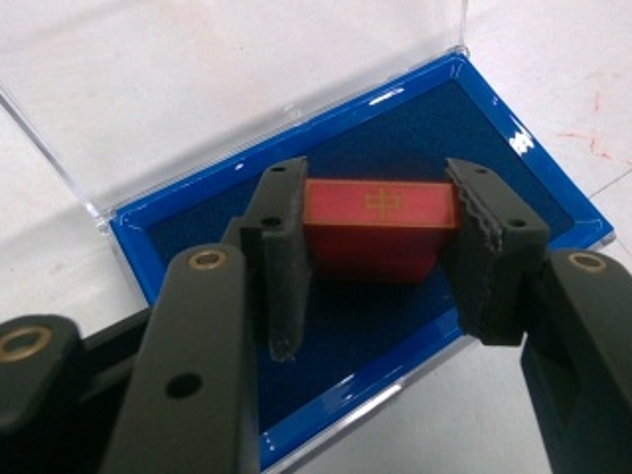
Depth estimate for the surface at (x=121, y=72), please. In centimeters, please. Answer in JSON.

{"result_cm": 16.9}

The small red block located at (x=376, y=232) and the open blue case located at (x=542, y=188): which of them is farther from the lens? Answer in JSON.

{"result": "open blue case"}

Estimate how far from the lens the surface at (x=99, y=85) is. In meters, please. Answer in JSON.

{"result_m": 0.167}

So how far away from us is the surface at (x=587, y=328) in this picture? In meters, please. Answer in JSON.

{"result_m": 0.059}

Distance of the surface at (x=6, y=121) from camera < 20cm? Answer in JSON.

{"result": true}

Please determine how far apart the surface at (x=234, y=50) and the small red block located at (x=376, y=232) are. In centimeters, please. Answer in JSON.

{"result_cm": 11.7}

